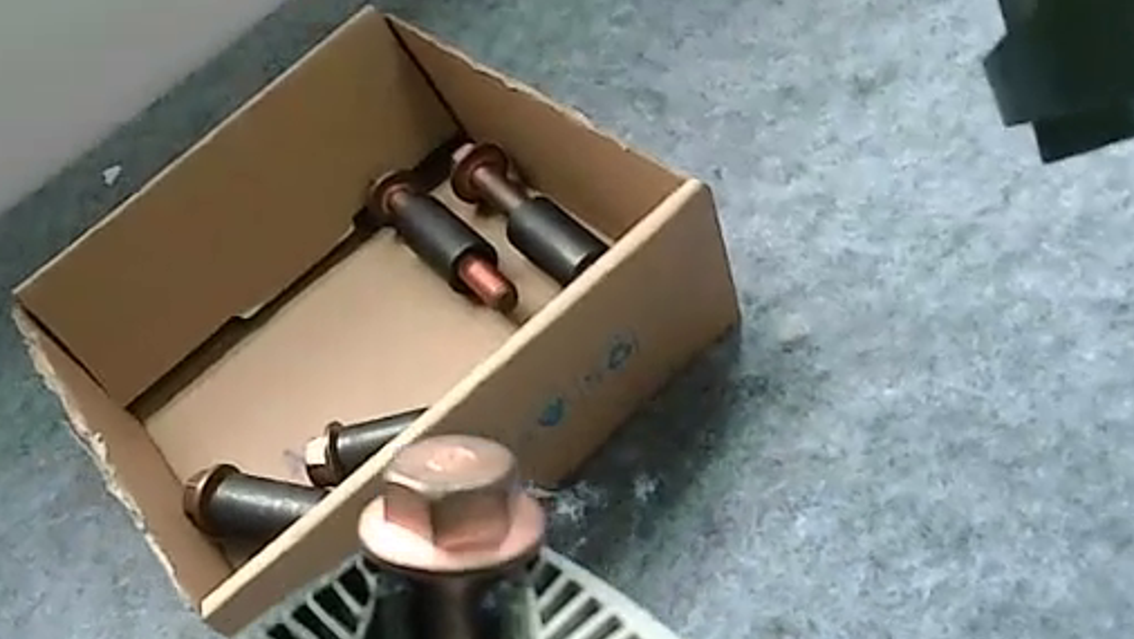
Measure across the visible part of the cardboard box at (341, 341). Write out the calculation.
True size: about 15.5 cm
Endpoints: (130, 511), (600, 133)
Size in the image = sqrt((600 - 130)^2 + (511 - 133)^2) = 603 px
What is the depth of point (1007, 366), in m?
0.238
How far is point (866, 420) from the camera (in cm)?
24.3
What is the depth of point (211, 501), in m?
0.278
